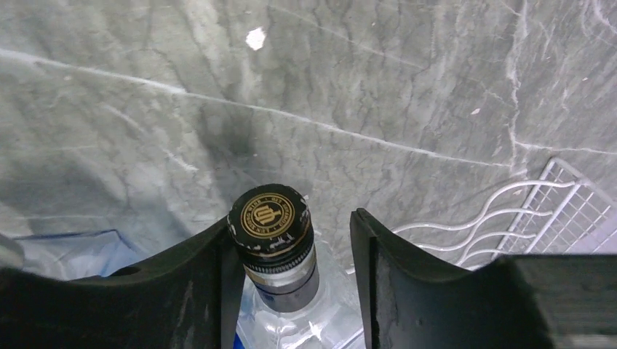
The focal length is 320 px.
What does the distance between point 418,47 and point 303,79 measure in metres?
0.05

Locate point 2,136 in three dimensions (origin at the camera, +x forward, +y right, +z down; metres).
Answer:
(0.107, -0.107, -0.013)

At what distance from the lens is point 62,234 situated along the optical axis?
14.7 centimetres

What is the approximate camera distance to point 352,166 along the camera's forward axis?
0.18m

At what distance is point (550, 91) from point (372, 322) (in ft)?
0.60

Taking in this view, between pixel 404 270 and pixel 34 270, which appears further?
pixel 34 270

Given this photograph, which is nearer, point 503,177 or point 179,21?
point 179,21

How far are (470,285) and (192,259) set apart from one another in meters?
0.07

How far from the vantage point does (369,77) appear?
0.14 metres

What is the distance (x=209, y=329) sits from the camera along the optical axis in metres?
0.08

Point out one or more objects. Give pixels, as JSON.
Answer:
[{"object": "rack wires", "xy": [509, 211]}]

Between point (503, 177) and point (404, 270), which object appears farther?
point (503, 177)

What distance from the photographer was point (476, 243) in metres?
0.32

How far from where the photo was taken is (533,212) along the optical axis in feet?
0.92

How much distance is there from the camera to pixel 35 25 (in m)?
0.09

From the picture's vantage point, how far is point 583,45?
0.17m

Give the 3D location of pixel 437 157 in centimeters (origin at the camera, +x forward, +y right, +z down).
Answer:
(19.9, 7.8, -1.0)

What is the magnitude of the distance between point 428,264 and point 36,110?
0.432ft
